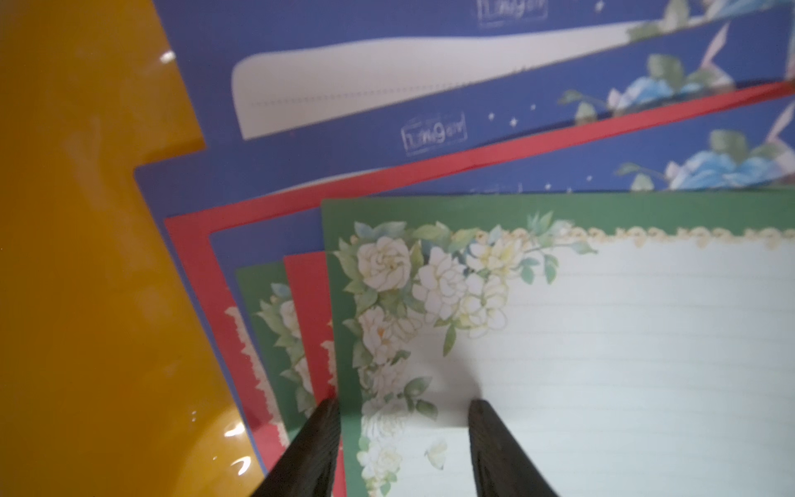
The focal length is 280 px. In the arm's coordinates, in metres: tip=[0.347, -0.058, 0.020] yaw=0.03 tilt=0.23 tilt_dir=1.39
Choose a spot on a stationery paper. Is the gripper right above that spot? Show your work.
Stationery paper: at (605, 311)
Going straight down, the gripper lands at: (401, 410)
Error right in the image ≈ 0.061 m
Error up in the image ≈ 0.036 m
Image right, in the arm's axes = (cos(yaw), sin(yaw)) = (cos(0.03), sin(0.03)) = (1.000, 0.030)
Image up, in the arm's axes = (-sin(yaw), cos(yaw)) = (-0.030, 1.000)
Move = error right × image right + error up × image up = 0.061 × (1.000, 0.030) + 0.036 × (-0.030, 1.000) = (0.060, 0.038) m
New position = tip + move = (0.347, -0.058) + (0.060, 0.038) = (0.407, -0.020) m
Distance to move = √(0.060² + 0.038²) = 0.071 m
Lined up (within 0.02 m)? 0.071 ≥ 0.02, so no
